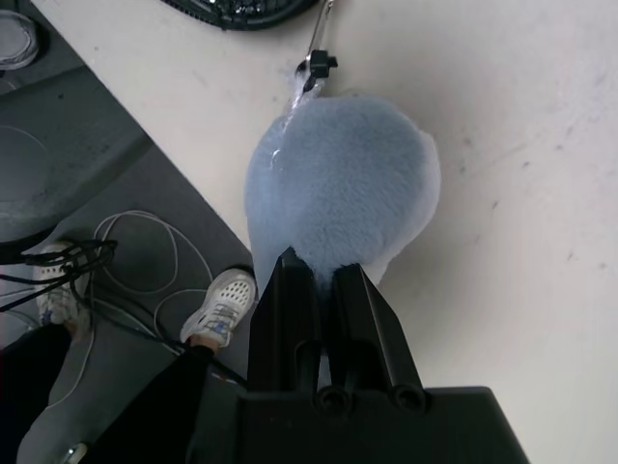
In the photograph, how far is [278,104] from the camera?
0.160 metres

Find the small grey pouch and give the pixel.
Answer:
(348, 184)

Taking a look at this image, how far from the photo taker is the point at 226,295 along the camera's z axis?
902 millimetres

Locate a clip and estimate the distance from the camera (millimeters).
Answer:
(315, 64), 149 millimeters

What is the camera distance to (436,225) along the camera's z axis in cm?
18.9

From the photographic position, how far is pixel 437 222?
0.619 feet
